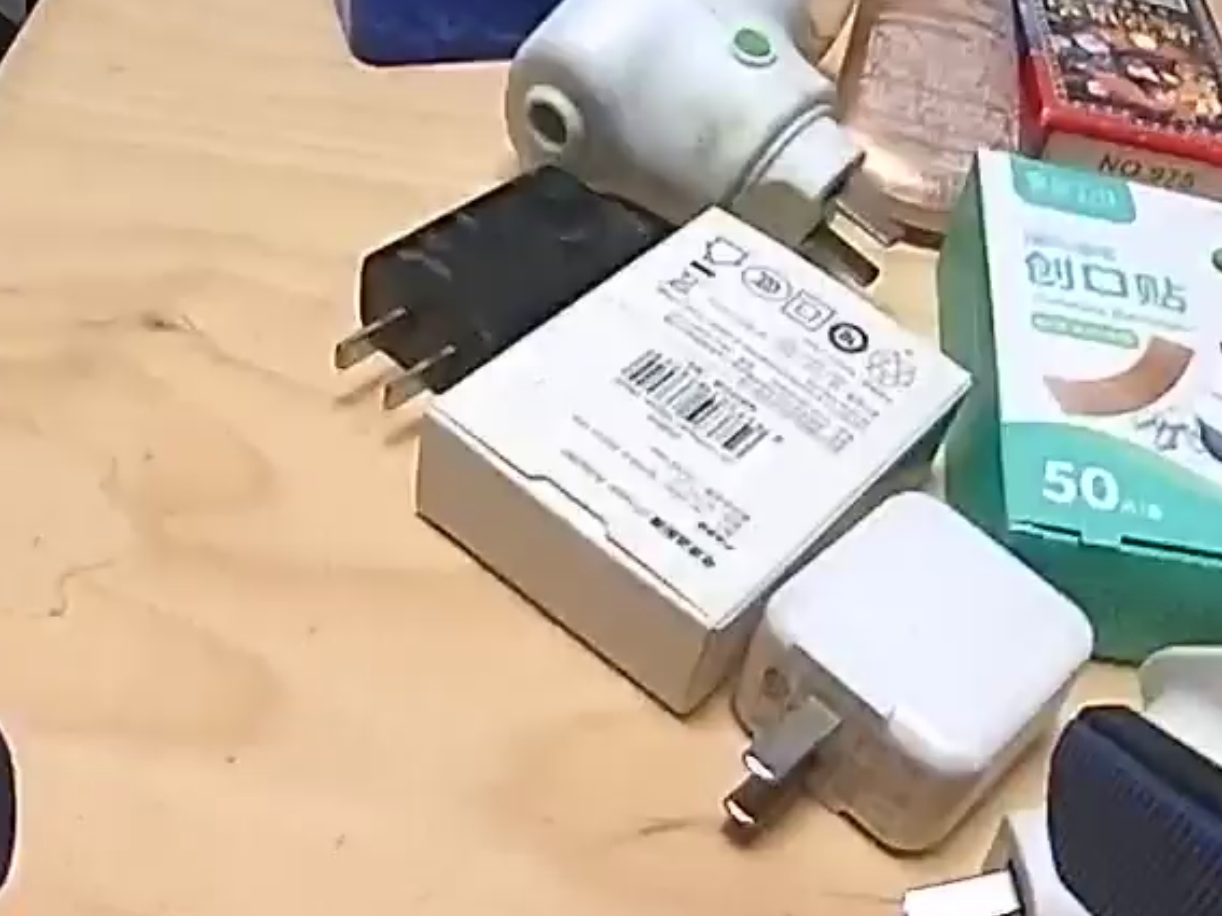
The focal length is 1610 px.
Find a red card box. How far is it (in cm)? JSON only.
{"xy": [1134, 70], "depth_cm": 36.0}
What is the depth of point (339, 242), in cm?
31.0
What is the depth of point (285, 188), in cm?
32.0
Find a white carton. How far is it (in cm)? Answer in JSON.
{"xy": [684, 449], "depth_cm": 24.5}
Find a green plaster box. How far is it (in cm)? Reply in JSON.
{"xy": [1160, 391], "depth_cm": 26.1}
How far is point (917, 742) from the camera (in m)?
0.21
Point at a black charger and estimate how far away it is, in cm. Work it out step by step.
Location: (492, 287)
Opposite edges: (343, 367), (597, 192)
Size in the image = √((597 - 343)² + (367 - 192)²) = 308 px
True size ≈ 5.6 cm
Depth = focal length × true size / size in the image = 1610 × 5.6 / 308 = 29.3 cm
